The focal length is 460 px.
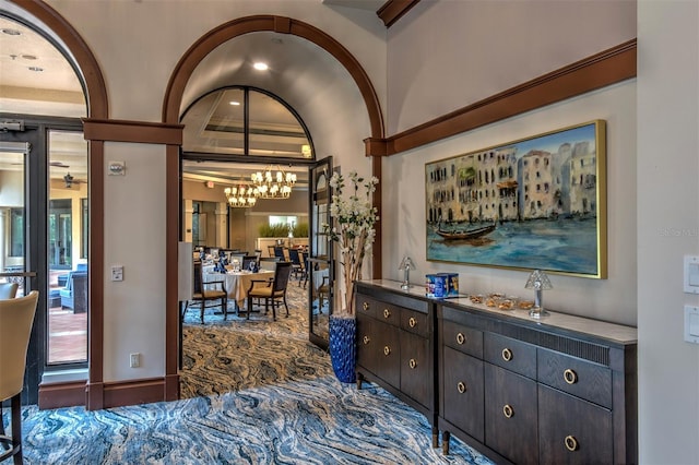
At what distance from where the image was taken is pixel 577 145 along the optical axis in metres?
2.63

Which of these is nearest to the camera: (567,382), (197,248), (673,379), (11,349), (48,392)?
(673,379)

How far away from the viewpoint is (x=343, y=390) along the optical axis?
14.2 ft

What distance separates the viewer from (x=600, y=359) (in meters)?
2.04

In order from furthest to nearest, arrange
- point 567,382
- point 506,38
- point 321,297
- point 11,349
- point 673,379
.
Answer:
point 321,297, point 506,38, point 11,349, point 567,382, point 673,379

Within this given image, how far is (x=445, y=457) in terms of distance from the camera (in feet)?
9.91

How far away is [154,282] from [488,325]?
2.87 m

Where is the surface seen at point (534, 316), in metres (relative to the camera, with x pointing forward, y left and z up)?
(2.52, -1.01, -0.46)

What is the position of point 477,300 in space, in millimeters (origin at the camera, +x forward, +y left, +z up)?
(3068, -855, -455)

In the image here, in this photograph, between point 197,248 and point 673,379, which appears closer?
point 673,379

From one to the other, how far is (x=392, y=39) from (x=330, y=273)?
269 cm

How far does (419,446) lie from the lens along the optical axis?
3168mm

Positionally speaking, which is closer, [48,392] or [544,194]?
[544,194]

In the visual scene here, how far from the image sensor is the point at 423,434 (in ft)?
11.0

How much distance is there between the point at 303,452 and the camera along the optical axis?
311 centimetres

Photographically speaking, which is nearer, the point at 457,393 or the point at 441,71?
the point at 457,393

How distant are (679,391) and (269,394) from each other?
3348 mm

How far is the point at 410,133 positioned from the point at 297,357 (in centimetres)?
288

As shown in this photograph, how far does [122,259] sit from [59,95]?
1612 mm

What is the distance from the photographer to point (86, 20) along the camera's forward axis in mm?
3877

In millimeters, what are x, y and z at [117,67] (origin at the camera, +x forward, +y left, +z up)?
(3969, 2000, 1426)

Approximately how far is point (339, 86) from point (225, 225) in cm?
1307

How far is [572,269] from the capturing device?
2.66 m
